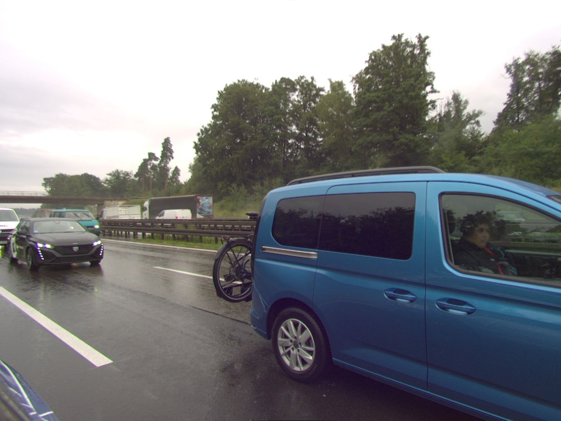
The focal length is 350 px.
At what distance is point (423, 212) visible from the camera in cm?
248

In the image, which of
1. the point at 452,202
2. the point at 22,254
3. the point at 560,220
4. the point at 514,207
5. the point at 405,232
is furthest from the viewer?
the point at 22,254

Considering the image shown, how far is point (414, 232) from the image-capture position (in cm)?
247

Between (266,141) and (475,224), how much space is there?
66862mm

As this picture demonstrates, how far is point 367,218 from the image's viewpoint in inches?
108

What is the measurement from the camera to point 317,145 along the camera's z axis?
66139 millimetres

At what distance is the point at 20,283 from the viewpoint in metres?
8.15

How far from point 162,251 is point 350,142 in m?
40.5

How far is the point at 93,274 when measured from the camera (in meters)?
9.27

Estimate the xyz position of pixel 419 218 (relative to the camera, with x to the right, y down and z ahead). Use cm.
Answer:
(99, 6, 244)

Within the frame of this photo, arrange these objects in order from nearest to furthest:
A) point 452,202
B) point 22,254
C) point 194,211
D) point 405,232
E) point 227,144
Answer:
point 452,202 < point 405,232 < point 22,254 < point 194,211 < point 227,144

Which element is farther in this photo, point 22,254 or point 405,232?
point 22,254

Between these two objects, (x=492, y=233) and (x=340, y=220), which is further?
(x=340, y=220)

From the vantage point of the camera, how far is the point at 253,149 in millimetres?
66220

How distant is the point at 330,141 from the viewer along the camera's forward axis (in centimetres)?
5149

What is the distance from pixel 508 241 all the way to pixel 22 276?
10.8m

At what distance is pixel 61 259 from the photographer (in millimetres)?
9987

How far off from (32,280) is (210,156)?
234ft

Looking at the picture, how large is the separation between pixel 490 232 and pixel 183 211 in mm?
33185

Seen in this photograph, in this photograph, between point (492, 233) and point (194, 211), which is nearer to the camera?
point (492, 233)

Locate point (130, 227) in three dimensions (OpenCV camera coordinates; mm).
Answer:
(-11357, 1274, 27078)

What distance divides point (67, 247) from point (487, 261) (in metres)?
10.6

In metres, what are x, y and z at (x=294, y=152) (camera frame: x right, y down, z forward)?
(2.80, -11.15, 68.56)
